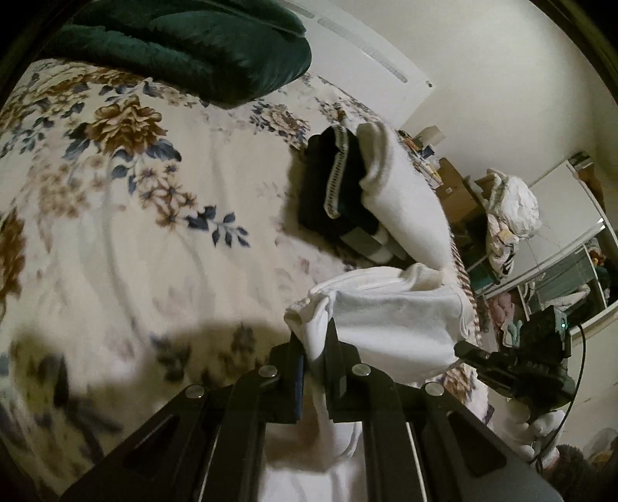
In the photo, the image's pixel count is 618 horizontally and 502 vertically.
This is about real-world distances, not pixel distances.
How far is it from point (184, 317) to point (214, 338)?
0.040 m

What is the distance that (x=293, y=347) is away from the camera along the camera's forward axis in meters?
0.101

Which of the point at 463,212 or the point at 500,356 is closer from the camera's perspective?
the point at 500,356

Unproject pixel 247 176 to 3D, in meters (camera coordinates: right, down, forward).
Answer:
(-0.104, -0.143, 0.367)

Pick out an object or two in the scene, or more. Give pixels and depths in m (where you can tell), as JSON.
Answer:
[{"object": "dark green plush blanket", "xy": [201, 43]}, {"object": "bed", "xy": [135, 239], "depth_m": 0.221}, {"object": "small white garment", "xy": [390, 324]}]

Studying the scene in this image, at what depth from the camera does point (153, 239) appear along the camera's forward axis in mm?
236

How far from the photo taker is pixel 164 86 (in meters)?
0.348

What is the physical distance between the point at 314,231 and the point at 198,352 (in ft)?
0.864

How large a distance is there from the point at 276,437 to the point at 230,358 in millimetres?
105

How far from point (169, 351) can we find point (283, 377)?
0.182m

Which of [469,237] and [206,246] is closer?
[206,246]

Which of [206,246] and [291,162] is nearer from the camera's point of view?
[206,246]

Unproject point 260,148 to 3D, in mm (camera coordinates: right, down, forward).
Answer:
(-96, -227, 425)

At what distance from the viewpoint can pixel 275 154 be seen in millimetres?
440

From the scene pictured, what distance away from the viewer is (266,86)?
0.460 m

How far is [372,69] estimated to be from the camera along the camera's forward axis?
1136 millimetres

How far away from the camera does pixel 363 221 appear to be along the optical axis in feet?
1.150

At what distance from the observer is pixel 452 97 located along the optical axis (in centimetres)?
126.0
